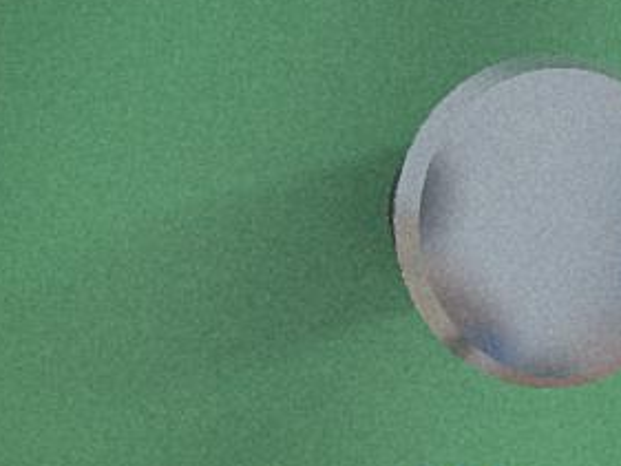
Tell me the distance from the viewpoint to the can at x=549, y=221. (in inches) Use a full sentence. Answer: The distance from the camera to the can at x=549, y=221 is 3.2 inches.
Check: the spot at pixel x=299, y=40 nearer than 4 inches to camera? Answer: No.
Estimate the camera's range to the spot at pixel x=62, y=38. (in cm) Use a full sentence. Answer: The range from the camera to the spot at pixel x=62, y=38 is 22.2 centimetres.
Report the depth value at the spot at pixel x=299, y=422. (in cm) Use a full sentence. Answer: The spot at pixel x=299, y=422 is at a depth of 21.7 centimetres.
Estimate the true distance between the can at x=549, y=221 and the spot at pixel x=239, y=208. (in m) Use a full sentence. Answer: As the crow flies, the can at x=549, y=221 to the spot at pixel x=239, y=208 is 0.152 metres.
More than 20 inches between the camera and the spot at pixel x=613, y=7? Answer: No.
